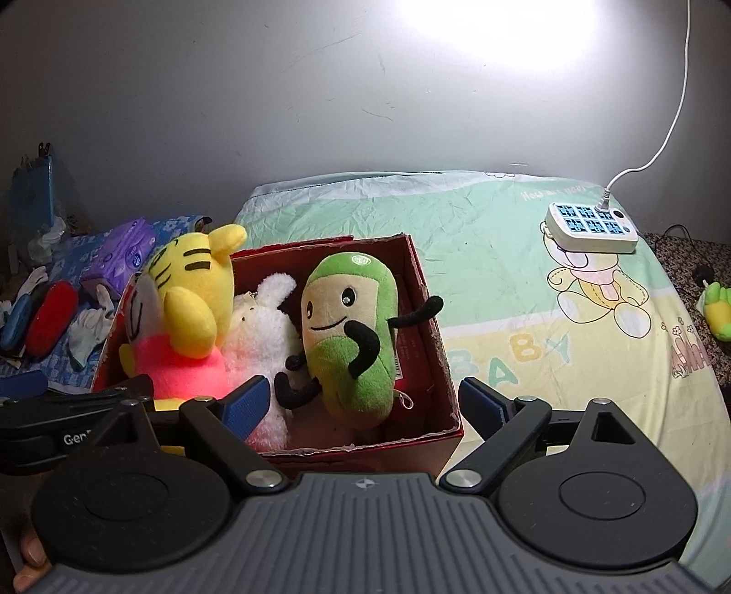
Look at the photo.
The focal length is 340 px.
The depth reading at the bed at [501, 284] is 43.0 cm.
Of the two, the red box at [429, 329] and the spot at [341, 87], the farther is the spot at [341, 87].
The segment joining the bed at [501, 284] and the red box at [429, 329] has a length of 23.7 cm.
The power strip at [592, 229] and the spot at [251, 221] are 56.7 cm apart.
